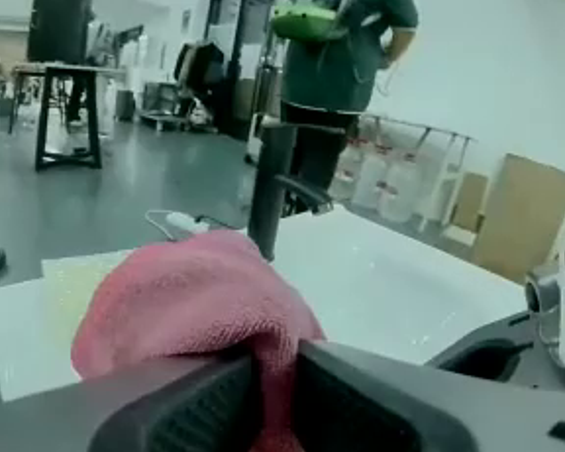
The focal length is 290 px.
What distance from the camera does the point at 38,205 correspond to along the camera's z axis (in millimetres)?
1370

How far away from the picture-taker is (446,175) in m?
2.218

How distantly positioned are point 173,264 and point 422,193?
8.423 feet

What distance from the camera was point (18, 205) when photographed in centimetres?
131.2

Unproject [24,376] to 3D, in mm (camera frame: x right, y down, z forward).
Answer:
(-183, 113, 163)

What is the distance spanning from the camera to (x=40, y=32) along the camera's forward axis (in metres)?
1.223

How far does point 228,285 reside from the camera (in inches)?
4.11

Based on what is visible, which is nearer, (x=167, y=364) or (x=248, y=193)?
(x=167, y=364)

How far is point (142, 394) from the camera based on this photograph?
2.62 inches

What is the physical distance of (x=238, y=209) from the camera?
195.2 cm

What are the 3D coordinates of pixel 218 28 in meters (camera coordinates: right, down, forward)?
(-1.013, -3.156, 4.128)

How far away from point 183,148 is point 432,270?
3.048 metres

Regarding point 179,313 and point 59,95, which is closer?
point 179,313

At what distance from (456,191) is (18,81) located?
4491mm

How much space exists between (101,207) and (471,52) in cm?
310.3

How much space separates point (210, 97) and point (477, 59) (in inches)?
134.59

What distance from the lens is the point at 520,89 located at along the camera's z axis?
6.507 ft

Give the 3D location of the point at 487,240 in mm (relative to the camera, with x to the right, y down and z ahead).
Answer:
(1756, 151, 2300)

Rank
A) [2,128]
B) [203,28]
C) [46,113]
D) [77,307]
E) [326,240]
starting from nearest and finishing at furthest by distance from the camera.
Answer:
[77,307] → [326,240] → [46,113] → [2,128] → [203,28]

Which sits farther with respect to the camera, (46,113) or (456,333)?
(46,113)

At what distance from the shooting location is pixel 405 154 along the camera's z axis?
2.290m

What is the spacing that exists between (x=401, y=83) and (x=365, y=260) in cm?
268.8

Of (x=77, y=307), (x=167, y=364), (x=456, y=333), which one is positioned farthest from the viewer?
(x=456, y=333)
